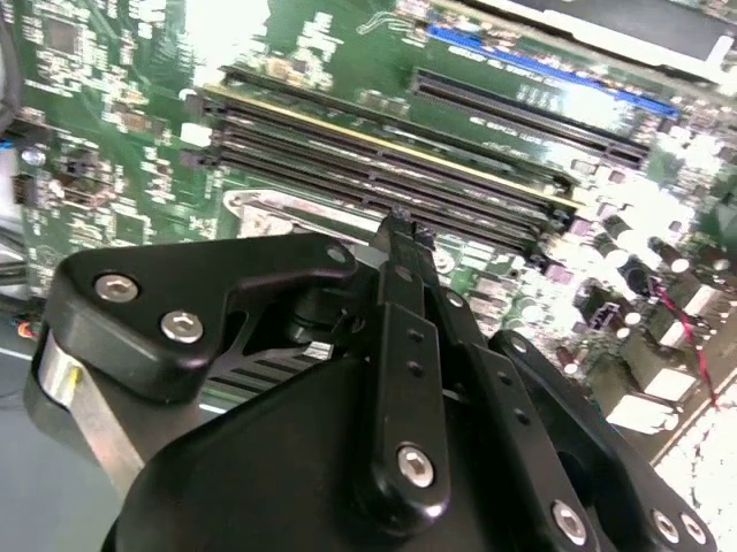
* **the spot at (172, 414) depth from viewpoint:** 2.7 inches
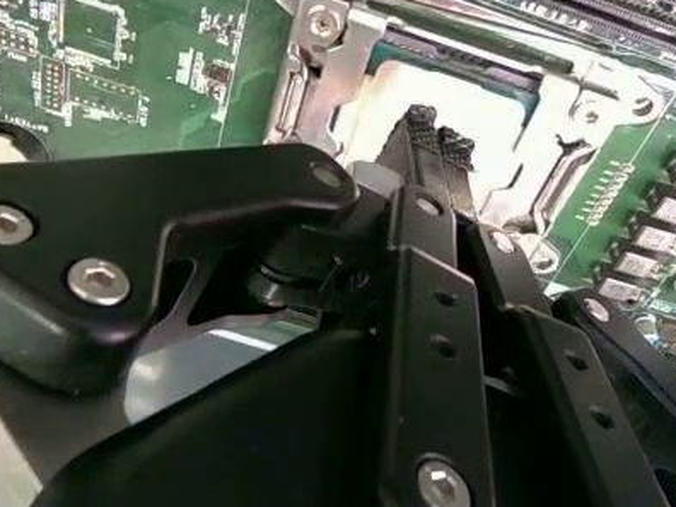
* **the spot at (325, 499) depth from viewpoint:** 2.6 inches
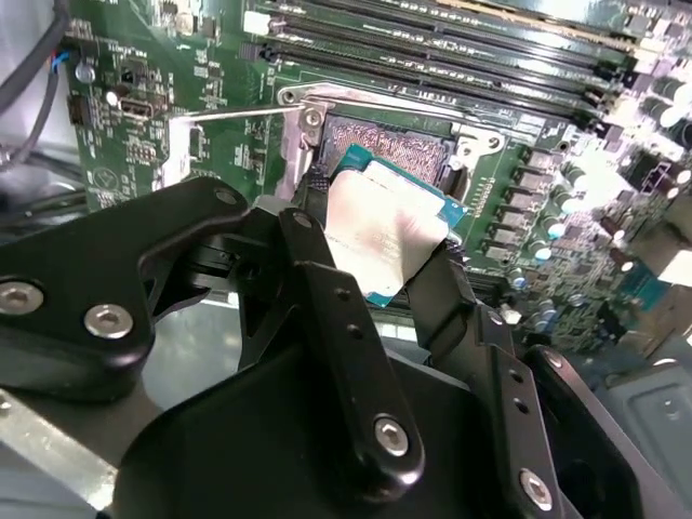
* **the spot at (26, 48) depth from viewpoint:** 7.5 inches
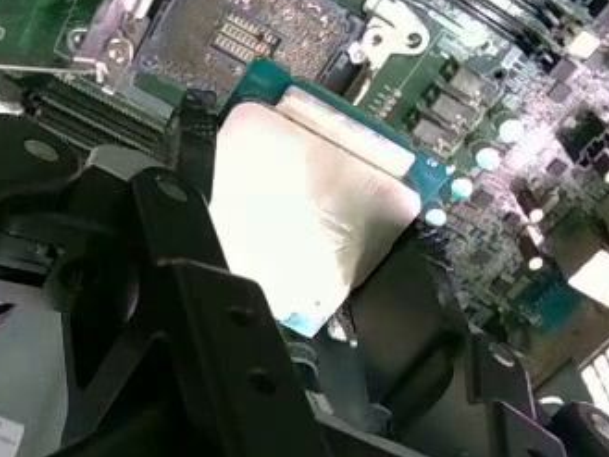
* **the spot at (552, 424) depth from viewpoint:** 4.5 inches
